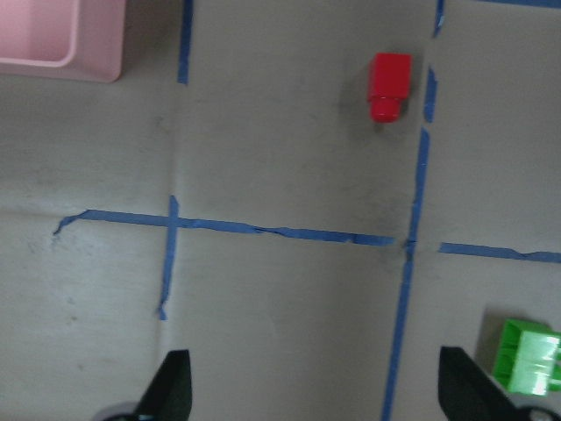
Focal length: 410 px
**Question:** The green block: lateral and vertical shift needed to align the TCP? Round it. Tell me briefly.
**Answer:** Correction is 9 inches to the right and 5 inches down.

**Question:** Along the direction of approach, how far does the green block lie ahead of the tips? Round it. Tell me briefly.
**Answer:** The green block is 8 inches ahead.

